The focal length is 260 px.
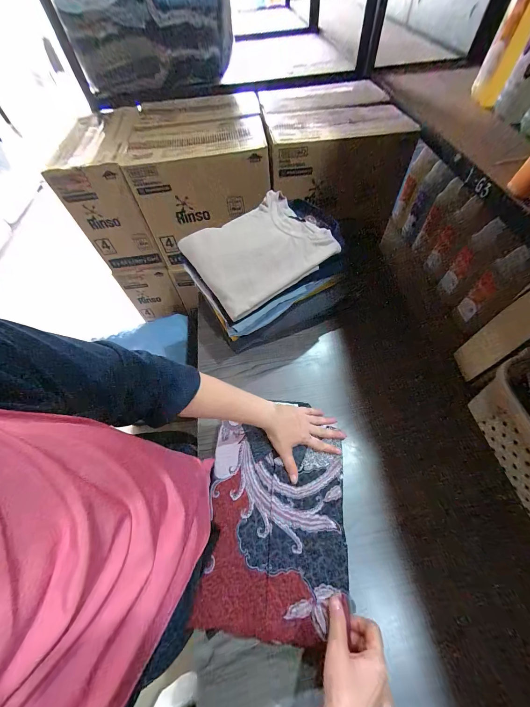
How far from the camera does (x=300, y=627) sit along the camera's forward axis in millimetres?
385

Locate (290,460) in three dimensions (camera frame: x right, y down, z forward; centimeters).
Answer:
(4.8, 20.6, 50.3)

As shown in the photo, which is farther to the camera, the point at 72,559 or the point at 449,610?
the point at 449,610

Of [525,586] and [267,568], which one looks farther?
[525,586]

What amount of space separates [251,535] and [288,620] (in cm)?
11.9

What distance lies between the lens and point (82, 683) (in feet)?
0.525

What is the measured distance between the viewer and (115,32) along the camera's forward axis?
0.863 m

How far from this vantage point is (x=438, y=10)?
1.160m

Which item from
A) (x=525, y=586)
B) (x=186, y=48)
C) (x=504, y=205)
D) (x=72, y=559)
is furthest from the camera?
(x=186, y=48)

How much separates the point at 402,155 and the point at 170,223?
2.278 ft

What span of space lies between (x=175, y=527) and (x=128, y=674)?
0.096 metres

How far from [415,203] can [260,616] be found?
142.5 centimetres

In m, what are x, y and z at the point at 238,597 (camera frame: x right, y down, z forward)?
(-0.040, 0.373, 0.400)

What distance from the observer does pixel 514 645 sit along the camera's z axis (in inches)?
22.15

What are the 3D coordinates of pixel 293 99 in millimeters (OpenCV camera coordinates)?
(93, -831, 857)

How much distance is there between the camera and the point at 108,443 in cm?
22.1

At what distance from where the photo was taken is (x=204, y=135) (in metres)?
0.765

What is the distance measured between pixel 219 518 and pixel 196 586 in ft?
0.313

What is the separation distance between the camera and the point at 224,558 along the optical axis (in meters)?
0.422

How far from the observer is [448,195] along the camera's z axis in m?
0.908

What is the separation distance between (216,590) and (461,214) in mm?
1199

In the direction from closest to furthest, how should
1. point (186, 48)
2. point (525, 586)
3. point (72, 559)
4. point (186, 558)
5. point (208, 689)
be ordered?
point (72, 559), point (186, 558), point (208, 689), point (525, 586), point (186, 48)

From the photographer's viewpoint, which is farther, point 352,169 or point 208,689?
point 352,169
